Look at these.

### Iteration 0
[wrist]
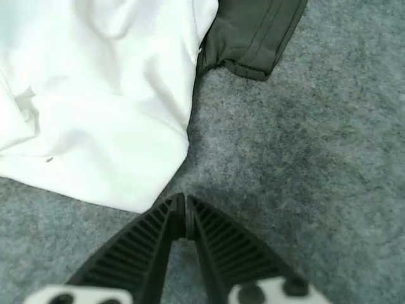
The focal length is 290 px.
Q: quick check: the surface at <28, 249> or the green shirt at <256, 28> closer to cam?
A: surface at <28, 249>

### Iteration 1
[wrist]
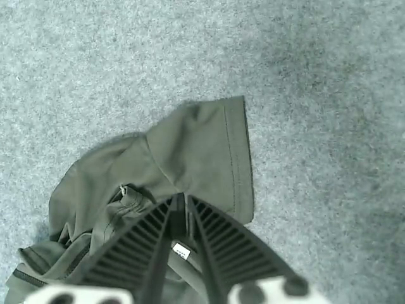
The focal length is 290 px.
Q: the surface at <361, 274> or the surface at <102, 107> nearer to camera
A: surface at <361, 274>
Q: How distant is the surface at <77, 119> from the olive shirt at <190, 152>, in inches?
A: 5.0
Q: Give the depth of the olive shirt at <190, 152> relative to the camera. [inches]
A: 10.4
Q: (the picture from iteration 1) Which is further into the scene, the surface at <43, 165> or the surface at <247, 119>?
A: surface at <43, 165>

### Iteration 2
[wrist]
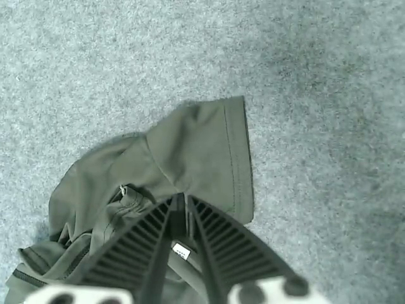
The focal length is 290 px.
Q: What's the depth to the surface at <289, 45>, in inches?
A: 10.0
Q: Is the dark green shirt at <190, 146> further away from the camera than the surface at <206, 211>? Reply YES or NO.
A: YES
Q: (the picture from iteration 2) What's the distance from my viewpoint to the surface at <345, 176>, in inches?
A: 9.7
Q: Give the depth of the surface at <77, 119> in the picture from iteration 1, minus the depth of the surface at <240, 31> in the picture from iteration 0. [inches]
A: 5.1
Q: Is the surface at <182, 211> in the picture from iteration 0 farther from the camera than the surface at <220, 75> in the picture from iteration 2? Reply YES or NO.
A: NO
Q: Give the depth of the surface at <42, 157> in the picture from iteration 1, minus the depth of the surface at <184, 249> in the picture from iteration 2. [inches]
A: 1.7
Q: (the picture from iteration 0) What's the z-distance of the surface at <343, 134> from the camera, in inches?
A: 6.8
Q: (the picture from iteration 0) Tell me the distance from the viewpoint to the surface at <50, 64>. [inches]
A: 5.2
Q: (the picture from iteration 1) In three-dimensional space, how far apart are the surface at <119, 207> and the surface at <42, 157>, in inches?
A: 4.7
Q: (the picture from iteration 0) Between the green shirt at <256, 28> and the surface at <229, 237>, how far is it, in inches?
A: 5.4
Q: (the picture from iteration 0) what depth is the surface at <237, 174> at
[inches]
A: 6.4
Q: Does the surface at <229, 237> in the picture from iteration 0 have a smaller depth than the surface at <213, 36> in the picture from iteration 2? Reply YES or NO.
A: YES
